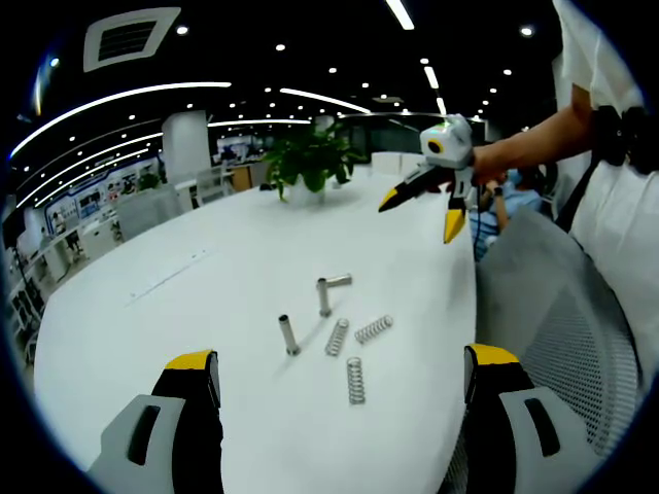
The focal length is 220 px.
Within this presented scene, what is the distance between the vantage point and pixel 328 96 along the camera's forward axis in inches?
186.64

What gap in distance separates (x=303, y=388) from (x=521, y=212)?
17.23 inches

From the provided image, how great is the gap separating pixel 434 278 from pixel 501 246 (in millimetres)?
149

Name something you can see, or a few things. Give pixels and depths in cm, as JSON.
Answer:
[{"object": "springs", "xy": [355, 380], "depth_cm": 20.3}]

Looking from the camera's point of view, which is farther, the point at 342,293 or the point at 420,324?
the point at 342,293

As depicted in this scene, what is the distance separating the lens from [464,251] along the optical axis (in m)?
0.43

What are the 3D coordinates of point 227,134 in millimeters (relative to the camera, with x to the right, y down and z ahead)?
(-3094, -3281, 4896)

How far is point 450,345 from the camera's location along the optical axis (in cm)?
23.0

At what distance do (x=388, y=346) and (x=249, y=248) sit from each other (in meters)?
0.40

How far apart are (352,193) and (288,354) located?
799mm

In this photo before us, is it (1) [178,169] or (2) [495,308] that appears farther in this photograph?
(1) [178,169]

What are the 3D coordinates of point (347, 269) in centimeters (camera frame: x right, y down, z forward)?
(1.8, 3.2, 40.4)

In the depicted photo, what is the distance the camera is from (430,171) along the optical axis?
329mm

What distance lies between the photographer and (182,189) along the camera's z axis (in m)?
2.16

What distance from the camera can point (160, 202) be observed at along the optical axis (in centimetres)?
101.7

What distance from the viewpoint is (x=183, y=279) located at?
0.38m

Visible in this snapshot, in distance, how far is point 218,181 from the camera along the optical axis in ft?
8.81

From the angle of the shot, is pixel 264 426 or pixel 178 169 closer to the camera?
pixel 264 426
